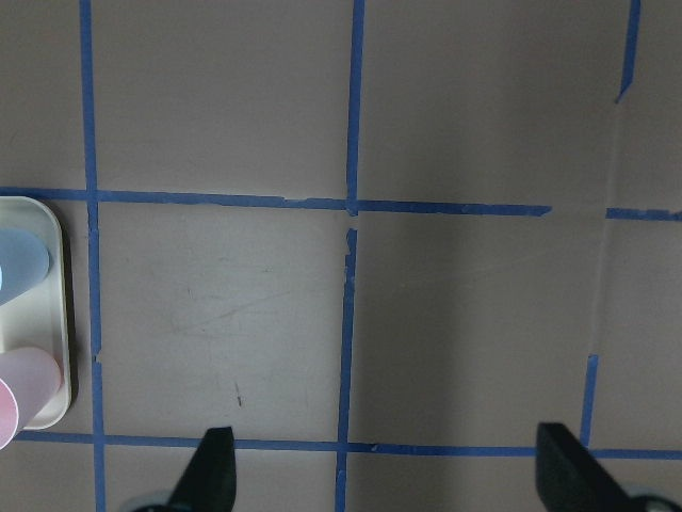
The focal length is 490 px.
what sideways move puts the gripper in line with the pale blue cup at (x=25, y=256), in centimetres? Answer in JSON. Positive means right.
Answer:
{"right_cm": -28.5}
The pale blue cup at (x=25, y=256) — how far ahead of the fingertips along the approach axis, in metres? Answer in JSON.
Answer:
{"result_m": 0.260}
